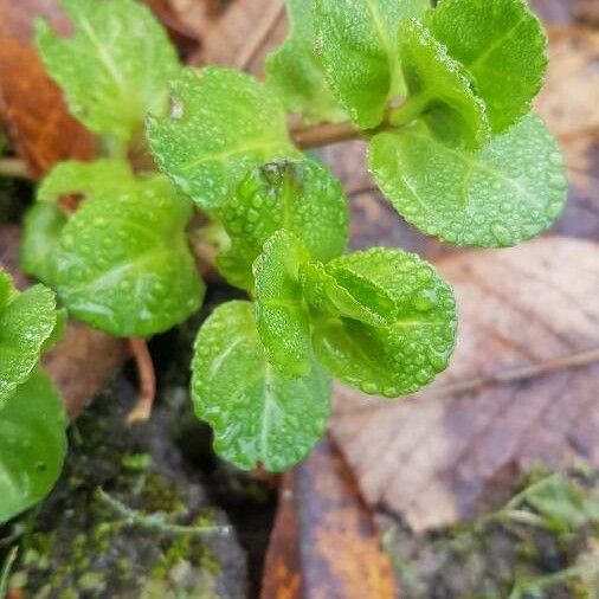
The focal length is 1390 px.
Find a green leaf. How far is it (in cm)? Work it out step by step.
Position in the image: (475, 184)
Edges: (375, 176), (565, 191)
Apparent size = √((565 − 375)² + (191 − 176)²) = 191 px
True size ≈ 2.3 cm
Depth = focal length × true size / apparent size = 1390 × 2.3 / 191 = 16.7 cm
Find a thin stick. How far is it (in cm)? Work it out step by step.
Position in the image: (155, 520)
Edges: (96, 495), (230, 533)
Apparent size = √((230 − 96)² + (533 − 495)²) = 139 px
True size ≈ 1.9 cm
Depth = focal length × true size / apparent size = 1390 × 1.9 / 139 = 19.0 cm
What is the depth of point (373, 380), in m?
0.17
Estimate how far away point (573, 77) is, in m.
0.24
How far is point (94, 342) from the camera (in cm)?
19.6
